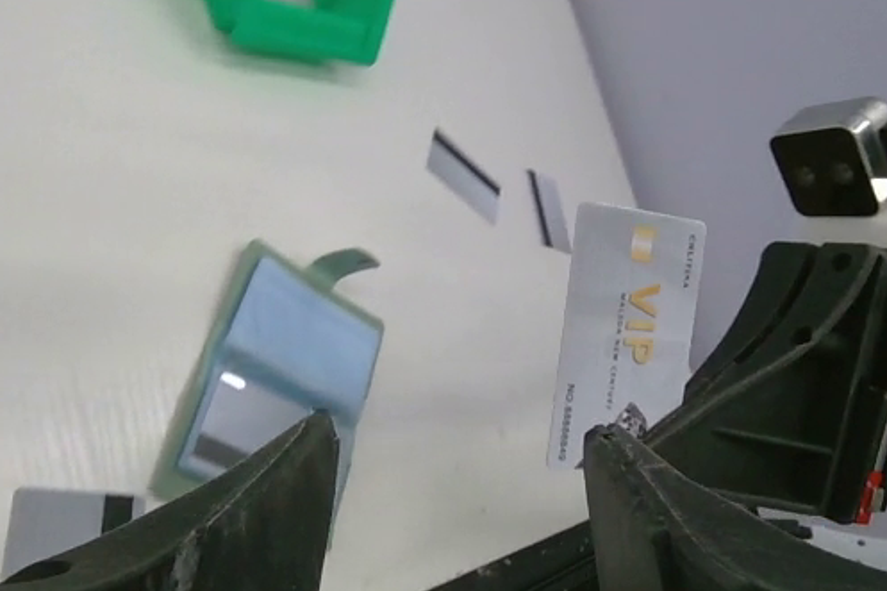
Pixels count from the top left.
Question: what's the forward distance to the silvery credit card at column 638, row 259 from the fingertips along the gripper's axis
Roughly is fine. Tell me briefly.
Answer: Something like 85 mm.

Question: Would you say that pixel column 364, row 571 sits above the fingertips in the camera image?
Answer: No.

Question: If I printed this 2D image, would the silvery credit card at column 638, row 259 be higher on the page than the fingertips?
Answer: Yes.

